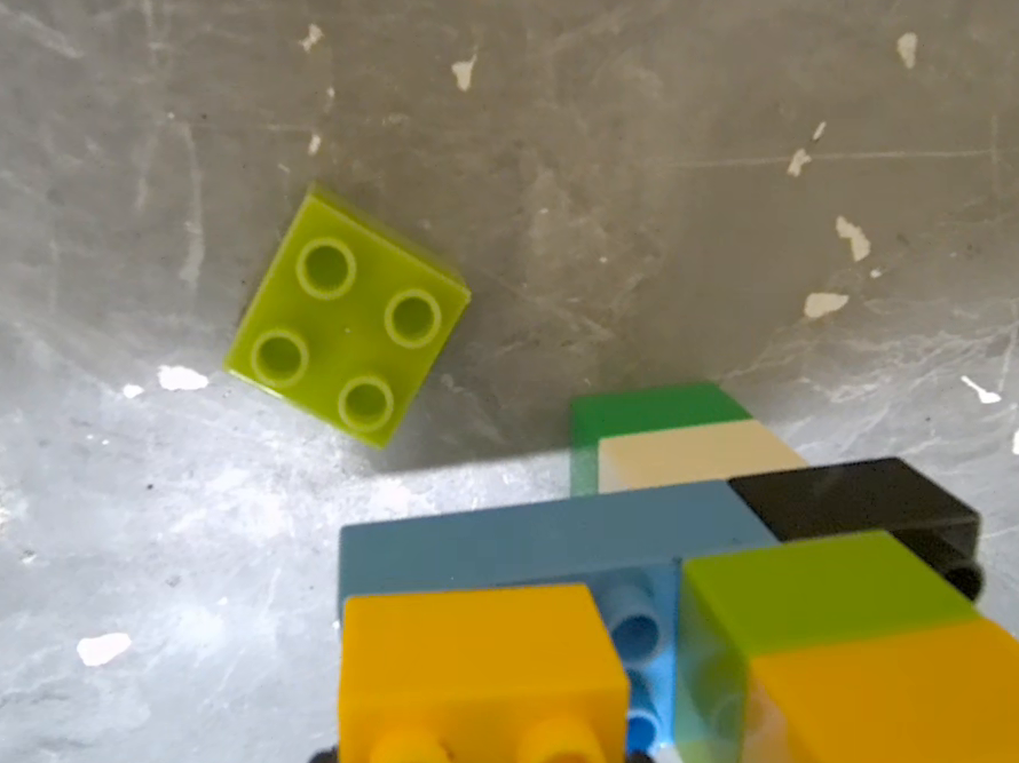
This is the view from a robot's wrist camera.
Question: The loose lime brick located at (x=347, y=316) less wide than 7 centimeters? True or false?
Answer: True.

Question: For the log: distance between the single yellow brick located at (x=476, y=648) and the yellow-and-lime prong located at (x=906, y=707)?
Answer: 4.6 centimeters.

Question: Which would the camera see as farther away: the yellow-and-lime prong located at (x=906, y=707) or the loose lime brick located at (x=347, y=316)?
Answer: The loose lime brick.

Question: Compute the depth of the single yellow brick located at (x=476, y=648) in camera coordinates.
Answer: 8.9 centimeters.

